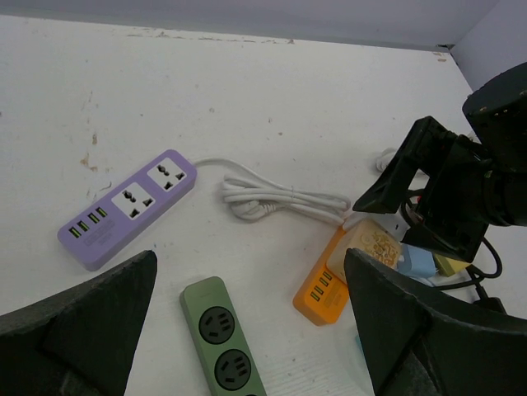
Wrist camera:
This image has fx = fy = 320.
Should the gripper head right in the camera's view if it wants to get sideways closer to the purple power strip @ (94, 235)? -> no
Sweeping the gripper from the image's left edge toward its right edge, which object does it meet first, the orange plastic power strip @ (323, 296) or the green plastic power strip @ (229, 367)? -> the green plastic power strip
For the green plastic power strip @ (229, 367) to have a larger x coordinate than the purple power strip @ (94, 235), which way must the x-axis increase across the image: left or right? -> right
